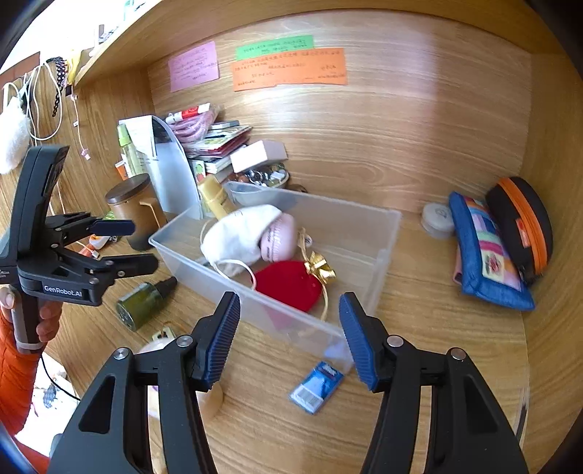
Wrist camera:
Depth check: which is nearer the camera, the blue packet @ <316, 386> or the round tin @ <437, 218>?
the blue packet
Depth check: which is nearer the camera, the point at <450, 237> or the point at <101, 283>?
the point at <101, 283>
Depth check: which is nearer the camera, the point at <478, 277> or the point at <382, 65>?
the point at <478, 277>
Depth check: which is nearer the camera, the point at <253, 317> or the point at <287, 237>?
the point at <253, 317>
